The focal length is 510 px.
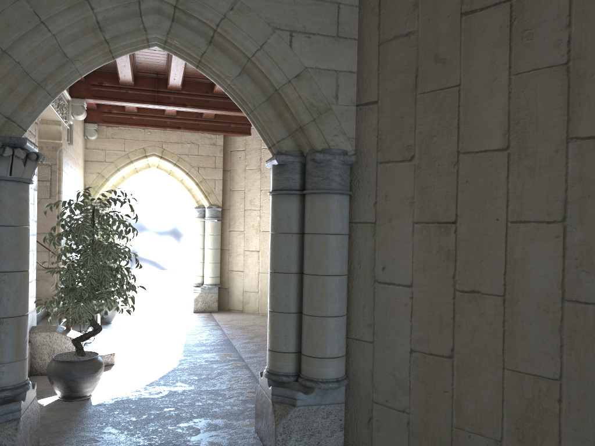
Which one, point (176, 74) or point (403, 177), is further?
point (176, 74)

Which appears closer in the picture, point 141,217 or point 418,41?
point 418,41

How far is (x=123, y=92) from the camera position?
6543 millimetres

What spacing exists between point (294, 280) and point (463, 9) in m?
1.66

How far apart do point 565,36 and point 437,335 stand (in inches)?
58.3

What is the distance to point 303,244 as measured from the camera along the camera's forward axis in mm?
3014

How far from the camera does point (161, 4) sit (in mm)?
2697

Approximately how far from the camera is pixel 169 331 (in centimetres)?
676

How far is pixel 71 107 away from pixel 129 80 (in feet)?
2.60

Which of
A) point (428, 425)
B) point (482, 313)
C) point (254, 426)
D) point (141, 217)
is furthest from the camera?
point (141, 217)

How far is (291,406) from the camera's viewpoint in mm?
2864

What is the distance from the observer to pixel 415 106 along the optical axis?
273 cm

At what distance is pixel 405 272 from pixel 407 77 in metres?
1.05

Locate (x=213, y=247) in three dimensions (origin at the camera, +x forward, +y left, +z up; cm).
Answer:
(847, 138, -1)

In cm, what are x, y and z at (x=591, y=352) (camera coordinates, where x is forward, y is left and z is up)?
(212, -121, -44)

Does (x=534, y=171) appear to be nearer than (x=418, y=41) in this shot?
Yes

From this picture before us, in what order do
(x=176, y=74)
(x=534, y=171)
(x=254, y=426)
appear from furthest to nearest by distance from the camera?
(x=176, y=74) → (x=254, y=426) → (x=534, y=171)

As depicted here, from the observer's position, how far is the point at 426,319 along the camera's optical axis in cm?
267

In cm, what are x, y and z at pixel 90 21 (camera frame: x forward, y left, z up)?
(260, 105, 114)

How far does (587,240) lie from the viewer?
2.13 meters

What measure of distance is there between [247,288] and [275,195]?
222 inches

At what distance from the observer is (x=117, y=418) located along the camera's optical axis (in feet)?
11.5

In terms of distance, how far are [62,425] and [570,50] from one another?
11.7 ft
